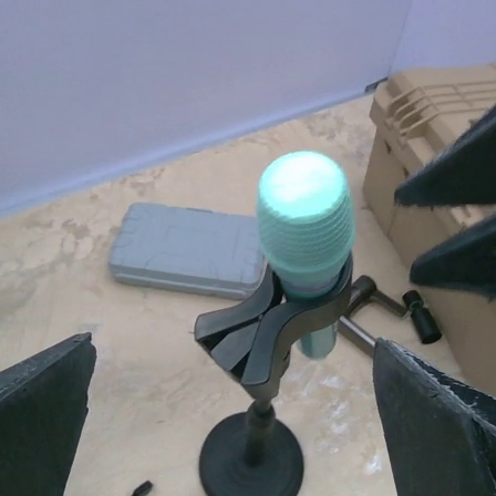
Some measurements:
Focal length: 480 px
- Forward distance along the gripper's pointing direction, fingertips to the microphone @ x=302, y=204 (cm)? Leave out the unit.
= 6.2
- lateral offset of the microphone @ x=302, y=204 from the gripper fingers (cm)? Leave out the unit. Positive means right.
= +2.5
- How far do the arm's fingertips sit from the black round-base stand @ x=250, y=453 (cm)? Leave out the unit.
= 35.4
